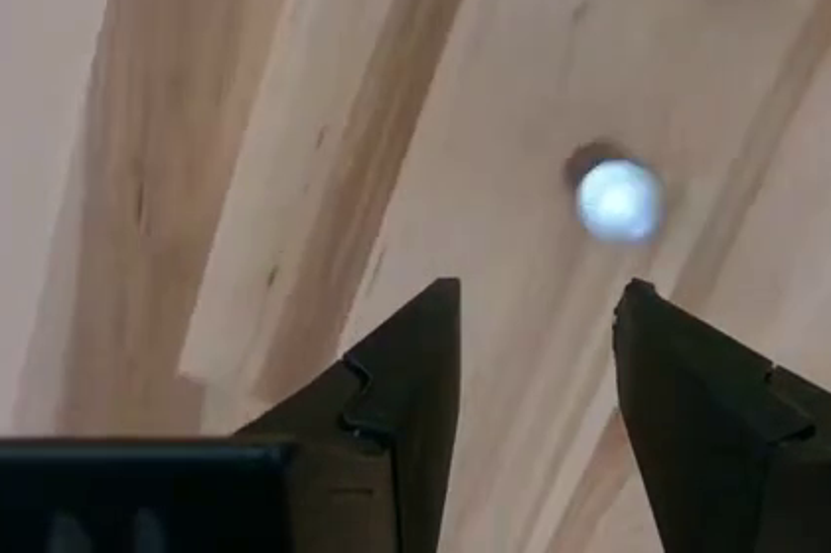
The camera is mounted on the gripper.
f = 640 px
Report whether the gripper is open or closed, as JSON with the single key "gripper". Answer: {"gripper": "open"}
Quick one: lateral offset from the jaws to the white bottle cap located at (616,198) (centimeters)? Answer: 1.8 to the right
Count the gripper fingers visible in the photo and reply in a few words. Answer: Two fingers
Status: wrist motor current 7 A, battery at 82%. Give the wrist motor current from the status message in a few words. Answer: 7 A
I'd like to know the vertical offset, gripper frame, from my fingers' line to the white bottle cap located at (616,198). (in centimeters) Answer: 0.8 up
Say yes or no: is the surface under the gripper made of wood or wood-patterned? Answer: Yes, it is.
